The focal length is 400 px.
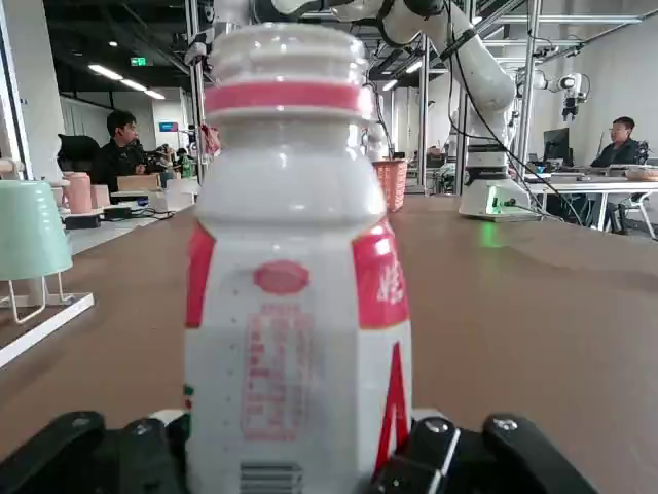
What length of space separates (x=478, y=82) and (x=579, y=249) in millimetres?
541

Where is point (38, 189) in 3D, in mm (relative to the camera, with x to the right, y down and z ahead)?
(-264, -57, 356)

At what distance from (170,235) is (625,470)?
3.129 feet

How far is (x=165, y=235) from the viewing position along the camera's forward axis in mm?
979

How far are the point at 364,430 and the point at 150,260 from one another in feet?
2.39

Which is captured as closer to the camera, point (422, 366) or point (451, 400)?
point (451, 400)

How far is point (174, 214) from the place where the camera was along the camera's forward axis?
137.3 cm

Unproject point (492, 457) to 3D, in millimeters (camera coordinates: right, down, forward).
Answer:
(40, 51, 98)

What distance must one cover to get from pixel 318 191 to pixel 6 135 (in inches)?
26.58

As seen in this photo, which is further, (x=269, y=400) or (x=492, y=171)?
(x=492, y=171)

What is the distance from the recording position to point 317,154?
0.09 meters

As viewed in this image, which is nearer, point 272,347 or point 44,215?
point 272,347

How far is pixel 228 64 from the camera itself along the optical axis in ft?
0.30

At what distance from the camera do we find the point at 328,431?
0.09 meters

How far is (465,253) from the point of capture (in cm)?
74.7

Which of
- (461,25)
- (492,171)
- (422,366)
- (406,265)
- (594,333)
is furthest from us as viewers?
(492,171)

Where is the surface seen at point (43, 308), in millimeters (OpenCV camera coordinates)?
(-332, 64, 456)

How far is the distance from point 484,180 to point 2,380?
1116mm

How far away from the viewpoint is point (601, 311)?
45.7 centimetres

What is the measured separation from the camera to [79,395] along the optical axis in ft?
1.01

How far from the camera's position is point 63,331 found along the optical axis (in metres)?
0.42

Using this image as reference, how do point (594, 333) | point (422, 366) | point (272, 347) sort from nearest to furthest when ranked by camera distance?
point (272, 347), point (422, 366), point (594, 333)

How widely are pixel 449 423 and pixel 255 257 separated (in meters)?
0.07
